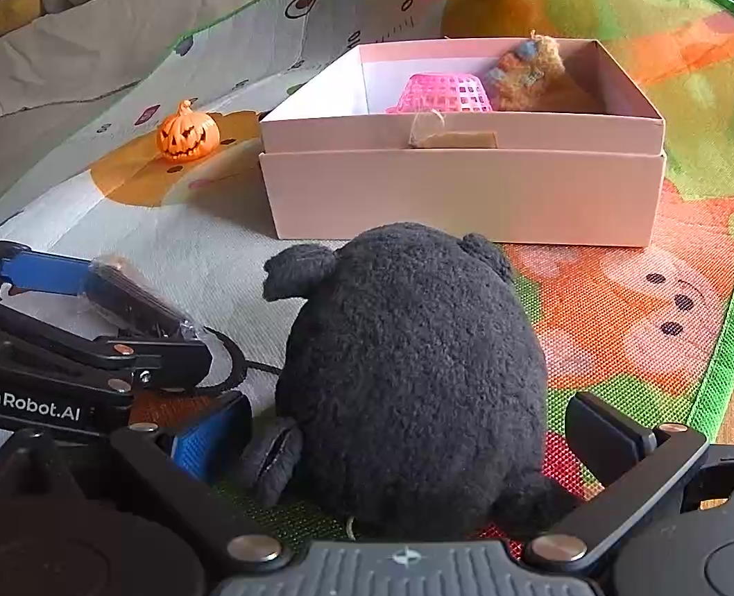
(1) please estimate depth for pixel (533, 417)
Measure in meters. Format: JSON
Solution: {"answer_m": 0.104}
(2) please estimate depth for the black plush toy located at (413, 381)
Measure in meters. Format: JSON
Solution: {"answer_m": 0.105}
(3) please estimate depth for pixel (656, 477)
Measure in meters. Format: JSON
Solution: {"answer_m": 0.068}
